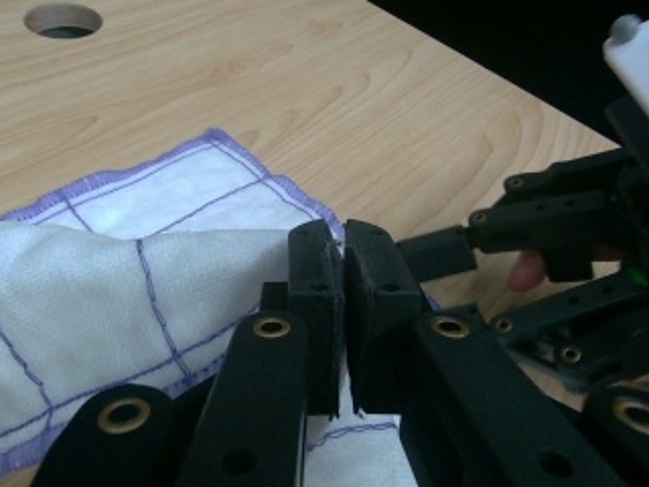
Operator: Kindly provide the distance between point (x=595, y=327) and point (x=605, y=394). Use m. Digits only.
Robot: 0.102
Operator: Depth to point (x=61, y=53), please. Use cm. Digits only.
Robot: 27.1
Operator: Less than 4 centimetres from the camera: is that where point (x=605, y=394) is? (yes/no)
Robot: no
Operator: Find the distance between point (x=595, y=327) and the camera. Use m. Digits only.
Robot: 0.150
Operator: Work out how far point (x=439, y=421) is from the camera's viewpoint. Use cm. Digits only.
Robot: 6.5
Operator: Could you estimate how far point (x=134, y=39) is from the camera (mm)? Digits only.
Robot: 297
